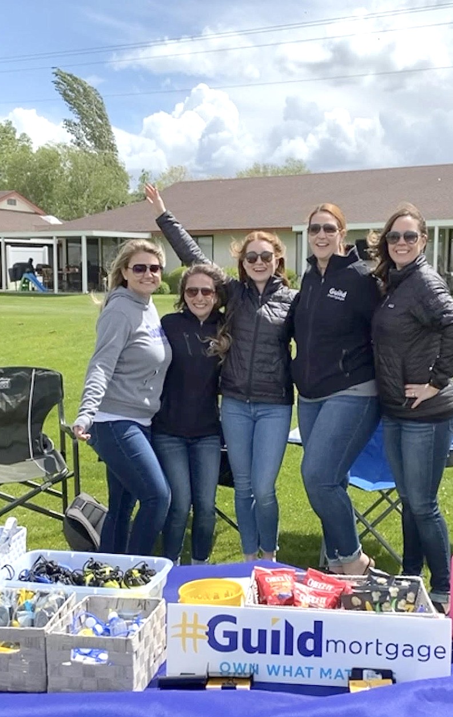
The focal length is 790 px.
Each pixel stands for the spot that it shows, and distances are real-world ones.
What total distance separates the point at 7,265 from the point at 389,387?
2955cm

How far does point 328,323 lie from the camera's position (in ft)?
9.92

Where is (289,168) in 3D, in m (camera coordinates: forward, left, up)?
(53.93, -4.34, 12.94)

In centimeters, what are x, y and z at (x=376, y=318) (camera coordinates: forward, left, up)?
(298, -57, 15)

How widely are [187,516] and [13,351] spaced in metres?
7.71

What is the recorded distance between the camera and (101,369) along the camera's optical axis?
121 inches

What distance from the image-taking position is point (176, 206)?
2849 cm

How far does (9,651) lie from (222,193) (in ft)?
92.2

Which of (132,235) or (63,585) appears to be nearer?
(63,585)

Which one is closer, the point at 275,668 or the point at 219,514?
the point at 275,668

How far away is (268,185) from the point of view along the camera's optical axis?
28.8 metres

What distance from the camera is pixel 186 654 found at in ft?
5.84

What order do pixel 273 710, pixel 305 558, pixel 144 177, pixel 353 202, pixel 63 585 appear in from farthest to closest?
pixel 144 177, pixel 353 202, pixel 305 558, pixel 63 585, pixel 273 710

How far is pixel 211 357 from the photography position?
3.27m

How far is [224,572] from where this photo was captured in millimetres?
2362

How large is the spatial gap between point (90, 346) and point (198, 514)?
758 centimetres

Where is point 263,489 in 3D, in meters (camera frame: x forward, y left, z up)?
(3.20, -0.15, -0.53)

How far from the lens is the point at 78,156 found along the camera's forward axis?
4343 centimetres

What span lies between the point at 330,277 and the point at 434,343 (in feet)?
1.58

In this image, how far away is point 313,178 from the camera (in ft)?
93.9

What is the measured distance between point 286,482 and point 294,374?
94.7 inches

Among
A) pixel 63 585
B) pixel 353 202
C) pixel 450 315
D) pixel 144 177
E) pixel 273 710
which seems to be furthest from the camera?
pixel 144 177
